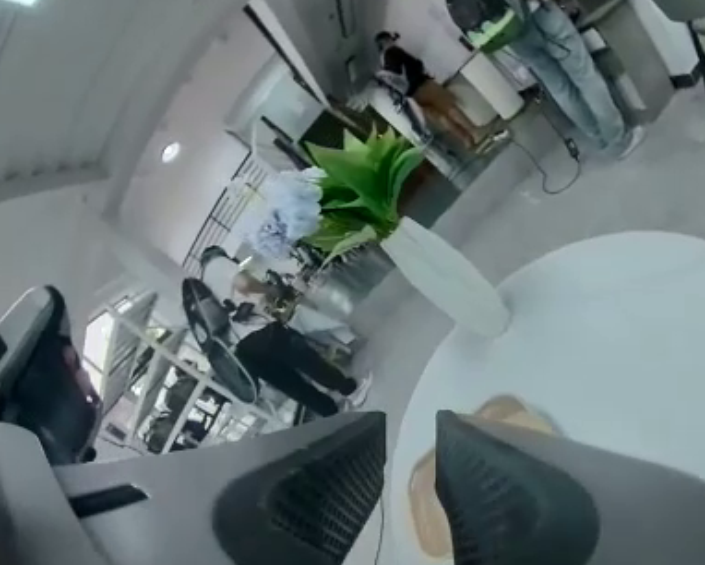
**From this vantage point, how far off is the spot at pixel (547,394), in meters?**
0.247 m.

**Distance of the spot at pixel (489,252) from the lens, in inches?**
70.8 in.

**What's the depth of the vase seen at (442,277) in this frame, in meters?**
0.324 m.

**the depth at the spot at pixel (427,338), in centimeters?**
190.7 cm.

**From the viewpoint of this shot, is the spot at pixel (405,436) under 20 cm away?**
No.

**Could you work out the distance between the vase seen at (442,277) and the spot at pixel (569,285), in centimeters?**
17.7 cm.

